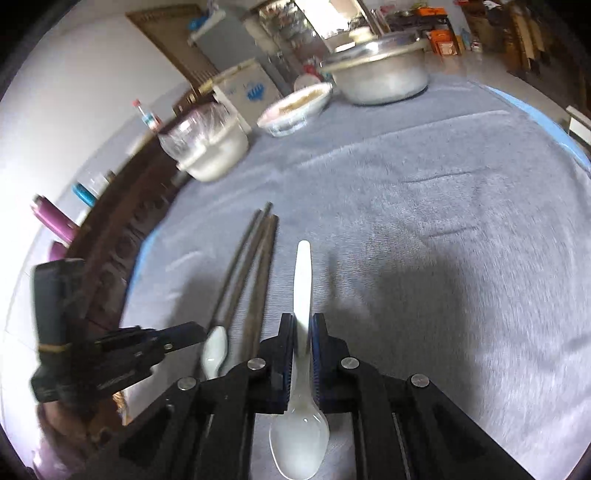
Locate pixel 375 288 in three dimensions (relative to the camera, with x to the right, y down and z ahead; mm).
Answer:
(54, 20, 156)

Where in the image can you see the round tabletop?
(546,121)

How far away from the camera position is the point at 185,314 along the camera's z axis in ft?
0.84

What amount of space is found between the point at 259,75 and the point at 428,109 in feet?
7.49

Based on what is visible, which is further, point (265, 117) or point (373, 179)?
point (265, 117)

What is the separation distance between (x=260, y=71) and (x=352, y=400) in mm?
2663

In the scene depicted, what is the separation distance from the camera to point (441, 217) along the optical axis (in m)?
0.15

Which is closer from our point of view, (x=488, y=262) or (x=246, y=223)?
(x=488, y=262)

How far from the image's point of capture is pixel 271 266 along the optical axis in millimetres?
221

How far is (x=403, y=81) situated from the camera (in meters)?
0.25

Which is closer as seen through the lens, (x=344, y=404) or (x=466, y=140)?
(x=344, y=404)

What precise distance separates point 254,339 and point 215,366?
5.2 cm

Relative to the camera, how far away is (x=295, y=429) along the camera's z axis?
96mm

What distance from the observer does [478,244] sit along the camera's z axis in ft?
0.42

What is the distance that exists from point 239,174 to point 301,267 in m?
0.33

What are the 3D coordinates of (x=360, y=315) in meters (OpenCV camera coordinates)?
(0.042, 0.039, 0.151)

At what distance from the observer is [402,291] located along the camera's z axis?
5.69 inches

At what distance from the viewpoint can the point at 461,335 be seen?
108mm
